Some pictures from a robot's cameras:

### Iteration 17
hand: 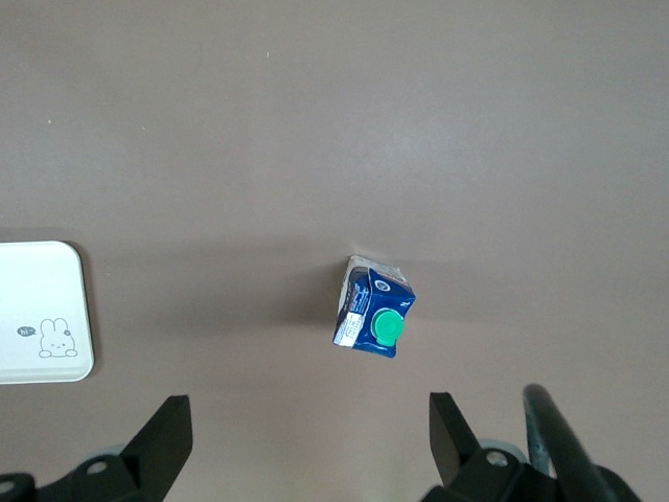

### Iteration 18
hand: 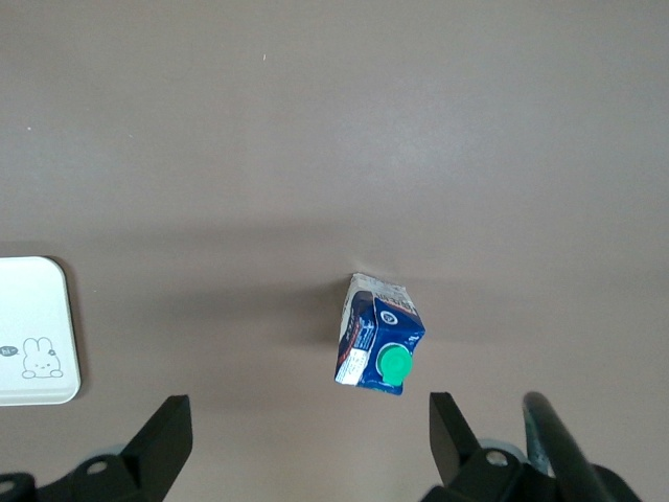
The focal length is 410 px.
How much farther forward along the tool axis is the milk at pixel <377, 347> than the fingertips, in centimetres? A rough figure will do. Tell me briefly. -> Roughly 21cm ahead of the tips.
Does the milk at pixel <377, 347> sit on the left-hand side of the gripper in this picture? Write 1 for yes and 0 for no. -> 0
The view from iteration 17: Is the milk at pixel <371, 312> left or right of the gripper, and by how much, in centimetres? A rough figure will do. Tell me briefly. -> Roughly 5cm to the right.
